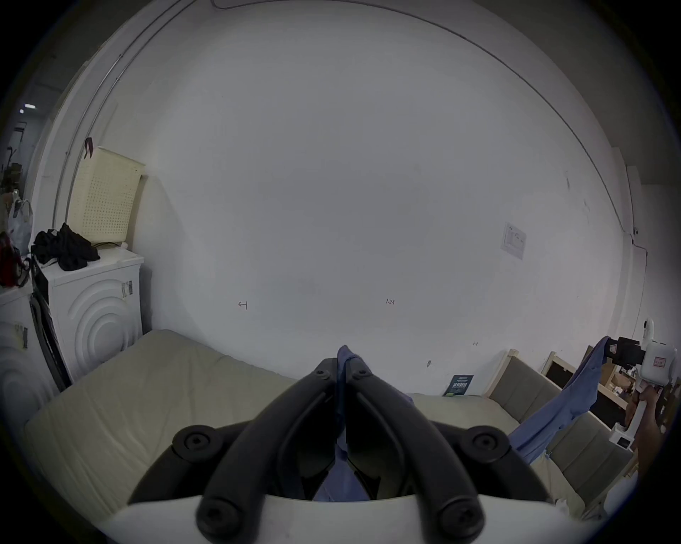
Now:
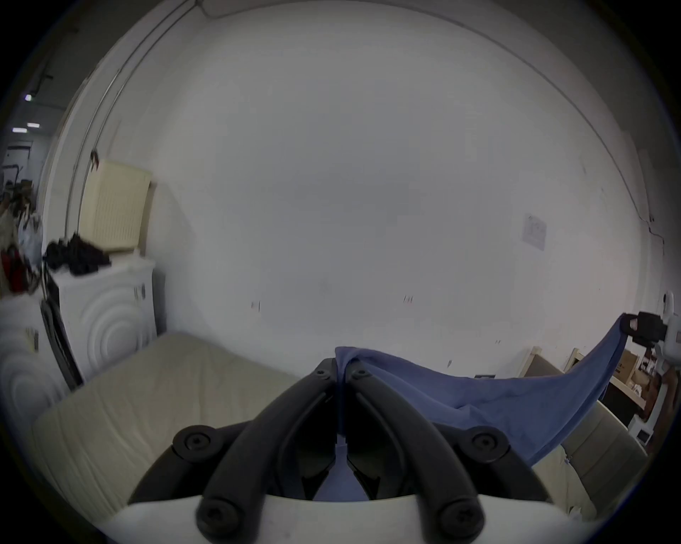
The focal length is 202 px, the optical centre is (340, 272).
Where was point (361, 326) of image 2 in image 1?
[346, 328]
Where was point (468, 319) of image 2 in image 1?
[447, 323]
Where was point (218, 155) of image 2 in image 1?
[212, 153]
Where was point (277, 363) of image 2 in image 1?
[264, 363]
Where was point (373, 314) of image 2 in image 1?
[358, 317]
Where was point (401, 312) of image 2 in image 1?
[385, 315]
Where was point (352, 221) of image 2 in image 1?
[341, 227]
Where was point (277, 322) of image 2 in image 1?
[264, 323]
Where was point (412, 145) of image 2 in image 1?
[403, 157]
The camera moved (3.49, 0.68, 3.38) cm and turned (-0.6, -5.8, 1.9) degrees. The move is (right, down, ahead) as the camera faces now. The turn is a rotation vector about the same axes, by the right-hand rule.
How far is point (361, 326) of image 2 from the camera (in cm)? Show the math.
Match in image 1: (346, 328)
Lens distortion: small
With the camera's turn undone = (346, 328) rotated by (0.6, 5.8, -1.9) degrees = (368, 326)
Parallax in x = 368 - 361 = 7 px, too small to triangulate
Estimated depth ~ 84.8 cm
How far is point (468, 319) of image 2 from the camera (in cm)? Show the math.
Match in image 1: (447, 323)
Lens distortion: too large to triangulate
Estimated depth ~ 82.5 cm
